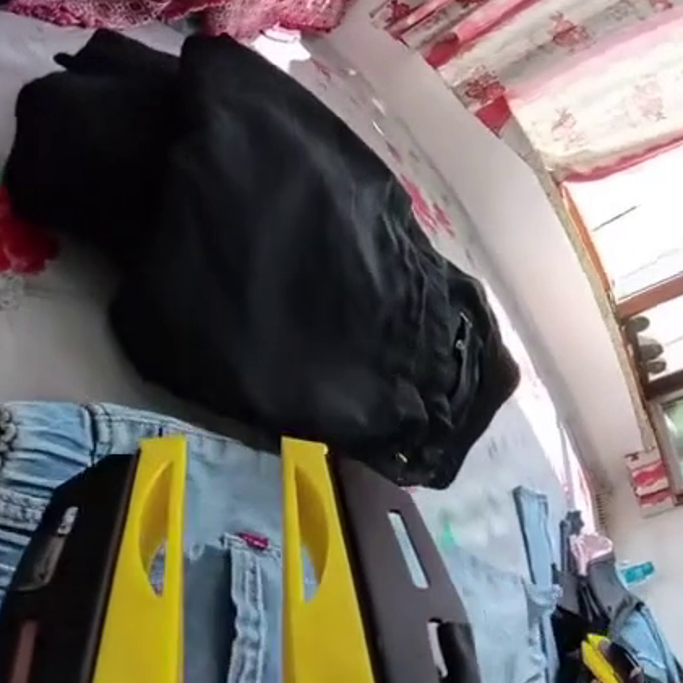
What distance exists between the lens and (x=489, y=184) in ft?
5.383

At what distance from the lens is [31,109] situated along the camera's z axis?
0.232 metres

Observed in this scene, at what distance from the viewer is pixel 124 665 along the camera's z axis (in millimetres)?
52

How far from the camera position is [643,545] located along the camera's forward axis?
6.999ft

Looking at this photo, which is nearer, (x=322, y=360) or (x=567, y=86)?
(x=322, y=360)

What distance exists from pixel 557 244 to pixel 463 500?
1.374 m

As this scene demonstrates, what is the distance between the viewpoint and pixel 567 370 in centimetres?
206.0

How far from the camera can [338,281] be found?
0.331 meters

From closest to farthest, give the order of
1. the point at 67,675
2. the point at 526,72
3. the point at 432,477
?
the point at 67,675 → the point at 432,477 → the point at 526,72

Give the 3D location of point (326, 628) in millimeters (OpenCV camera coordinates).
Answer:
(-1, 48, 67)

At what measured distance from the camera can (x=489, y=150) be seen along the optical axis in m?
1.566

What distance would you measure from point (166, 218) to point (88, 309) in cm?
10.1

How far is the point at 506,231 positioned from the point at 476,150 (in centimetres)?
33.4

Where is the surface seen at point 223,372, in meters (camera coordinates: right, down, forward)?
(-0.071, 0.017, 0.268)

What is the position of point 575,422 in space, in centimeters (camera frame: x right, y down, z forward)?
(121.9, 36.1, 221.8)

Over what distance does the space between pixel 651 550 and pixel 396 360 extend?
8.711ft

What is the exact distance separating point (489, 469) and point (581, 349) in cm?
138.0

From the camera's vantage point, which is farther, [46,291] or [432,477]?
[432,477]

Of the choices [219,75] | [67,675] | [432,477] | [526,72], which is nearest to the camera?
[67,675]

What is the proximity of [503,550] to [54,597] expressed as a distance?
0.890m

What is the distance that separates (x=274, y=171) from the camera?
299 millimetres

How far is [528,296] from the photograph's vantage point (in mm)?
1875
